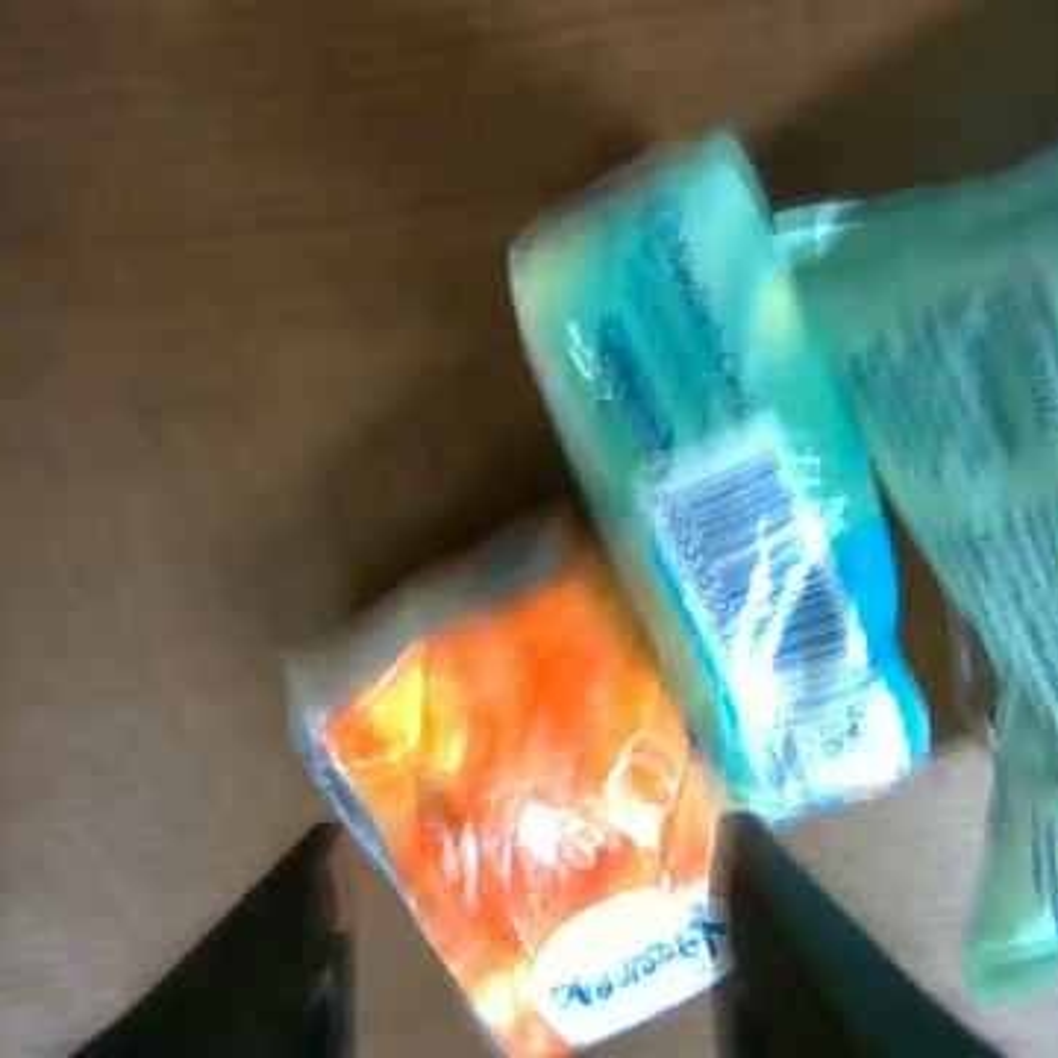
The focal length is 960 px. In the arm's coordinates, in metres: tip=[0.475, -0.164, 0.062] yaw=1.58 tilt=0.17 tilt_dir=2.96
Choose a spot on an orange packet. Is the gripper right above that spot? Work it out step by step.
Orange packet: pixel (515, 780)
Going straight down, the gripper lands at: (528, 709)
Error right in the image ≈ -0.002 m
Error up in the image ≈ -0.011 m
Image right, in the arm's axes = (cos(yaw), sin(yaw)) = (cos(1.58), sin(1.58)) = (-0.009, 1.000)
Image up, in the arm's axes = (-sin(yaw), cos(yaw)) = (-1.000, -0.009)
Move = error right × image right + error up × image up = -0.002 × (-0.009, 1.000) + (-0.011) × (-1.000, -0.009) = (0.011, -0.002) m
Goal = tip + move = (0.475, -0.164) + (0.011, -0.002) = (0.486, -0.166) m
Distance to move = √(0.011² + (-0.002)²) = 0.011 m
Lined up (within 0.02 m)? 0.011 < 0.02, so yes
